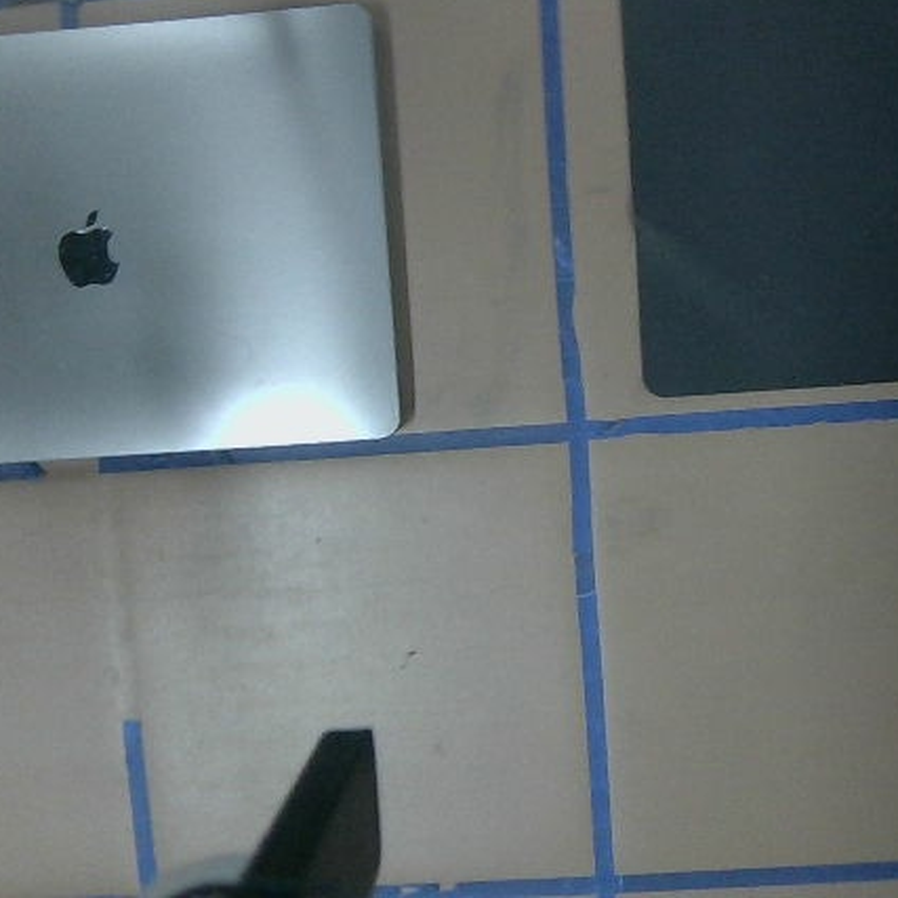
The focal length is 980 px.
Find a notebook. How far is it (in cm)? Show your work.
Location: (154, 251)
Endpoints: (131, 26), (160, 454)
Size in the image = √((160 − 131)² + (454 − 26)²) = 429 px
Actual size ≈ 21.6 cm
Distance = focal length × actual size ÷ size in the image = 980 × 21.6 ÷ 429 = 49.3 cm
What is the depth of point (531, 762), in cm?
51.2
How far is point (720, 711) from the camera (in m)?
0.51
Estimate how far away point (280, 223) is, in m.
0.49
